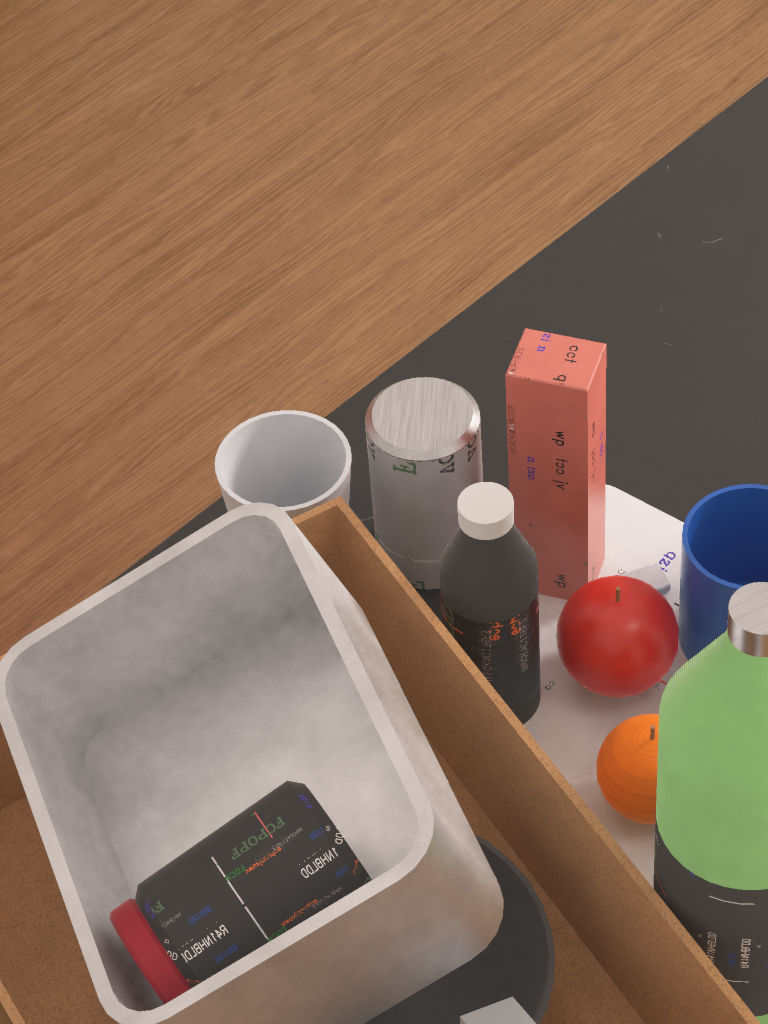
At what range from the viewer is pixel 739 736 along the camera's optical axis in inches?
47.25

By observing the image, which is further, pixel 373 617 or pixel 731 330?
pixel 731 330

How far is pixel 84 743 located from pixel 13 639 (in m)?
1.299

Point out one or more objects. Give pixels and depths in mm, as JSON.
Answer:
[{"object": "can", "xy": [421, 470], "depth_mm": 1518}, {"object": "bin", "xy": [214, 732], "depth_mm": 1429}]

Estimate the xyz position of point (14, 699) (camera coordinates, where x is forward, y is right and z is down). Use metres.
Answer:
(1.393, -0.192, 0.097)

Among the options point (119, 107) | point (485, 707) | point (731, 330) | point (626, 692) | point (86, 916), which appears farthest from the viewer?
point (119, 107)

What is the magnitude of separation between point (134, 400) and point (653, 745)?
158.2 centimetres

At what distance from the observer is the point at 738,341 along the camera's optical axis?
67.97 inches

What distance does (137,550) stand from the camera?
110.49 inches

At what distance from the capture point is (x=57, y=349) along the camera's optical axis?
3.013m

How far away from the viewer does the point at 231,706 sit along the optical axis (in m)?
1.434

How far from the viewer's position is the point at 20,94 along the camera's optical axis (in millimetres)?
3316

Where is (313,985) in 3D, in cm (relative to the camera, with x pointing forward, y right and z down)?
(126.0, -3.3, 22.3)

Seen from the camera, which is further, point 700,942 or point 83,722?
point 83,722

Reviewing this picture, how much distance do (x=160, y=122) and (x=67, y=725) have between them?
1.921m

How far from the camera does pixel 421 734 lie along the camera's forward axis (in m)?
1.365

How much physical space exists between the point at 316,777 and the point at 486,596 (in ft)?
0.458

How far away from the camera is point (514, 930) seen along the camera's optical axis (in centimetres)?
139.3
